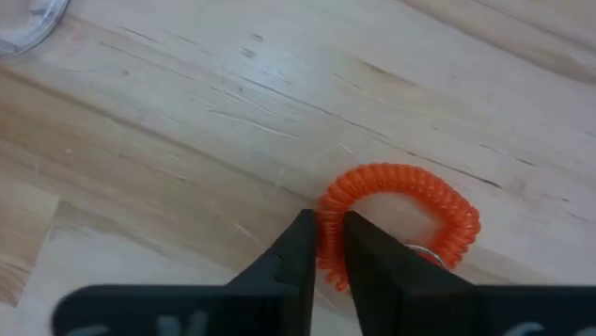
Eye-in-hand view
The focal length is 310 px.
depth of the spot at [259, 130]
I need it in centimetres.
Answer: Approximately 11 cm.
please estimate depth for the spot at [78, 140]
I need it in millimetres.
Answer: Approximately 107 mm.
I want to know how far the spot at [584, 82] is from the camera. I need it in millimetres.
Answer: Approximately 106 mm.
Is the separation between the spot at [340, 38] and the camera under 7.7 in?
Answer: Yes.
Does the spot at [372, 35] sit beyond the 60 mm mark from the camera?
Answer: Yes.
